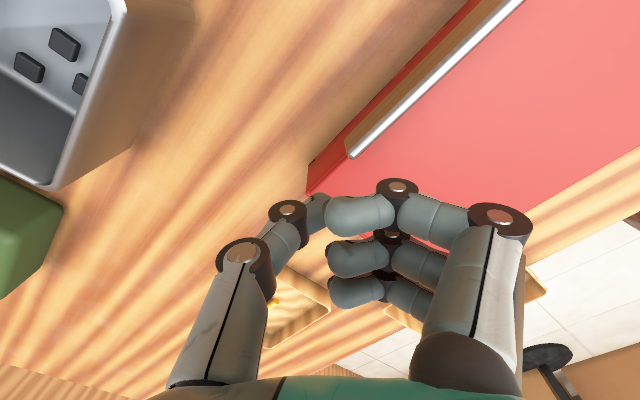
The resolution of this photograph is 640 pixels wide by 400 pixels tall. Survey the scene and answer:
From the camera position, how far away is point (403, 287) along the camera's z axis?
0.317 feet

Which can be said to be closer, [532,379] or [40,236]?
[40,236]

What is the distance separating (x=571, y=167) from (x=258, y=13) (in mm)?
243

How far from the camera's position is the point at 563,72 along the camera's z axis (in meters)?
0.144

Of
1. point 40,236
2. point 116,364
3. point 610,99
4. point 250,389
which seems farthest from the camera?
point 116,364

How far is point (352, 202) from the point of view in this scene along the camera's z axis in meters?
0.078

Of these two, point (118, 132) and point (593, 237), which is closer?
point (118, 132)

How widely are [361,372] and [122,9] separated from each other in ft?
8.630

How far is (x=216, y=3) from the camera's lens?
0.174m

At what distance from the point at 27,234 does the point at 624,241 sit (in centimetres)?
216.3

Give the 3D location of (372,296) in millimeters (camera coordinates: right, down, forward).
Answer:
(21, 38, 100)

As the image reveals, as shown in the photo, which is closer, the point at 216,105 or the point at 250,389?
the point at 250,389

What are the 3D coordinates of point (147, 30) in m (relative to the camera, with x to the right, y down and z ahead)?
(-0.092, -0.090, 0.134)

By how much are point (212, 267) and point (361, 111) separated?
259 mm

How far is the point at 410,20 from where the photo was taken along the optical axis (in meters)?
0.178

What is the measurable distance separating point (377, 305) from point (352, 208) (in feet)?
1.081

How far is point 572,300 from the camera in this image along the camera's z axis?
1599 mm

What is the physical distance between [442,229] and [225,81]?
0.199m

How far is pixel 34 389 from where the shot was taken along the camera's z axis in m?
0.991

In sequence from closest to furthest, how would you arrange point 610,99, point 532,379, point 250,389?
1. point 250,389
2. point 610,99
3. point 532,379

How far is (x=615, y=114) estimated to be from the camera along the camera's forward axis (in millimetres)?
156

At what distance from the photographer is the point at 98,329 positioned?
0.404 meters

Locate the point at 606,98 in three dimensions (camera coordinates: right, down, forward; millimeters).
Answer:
(171, -61, 151)
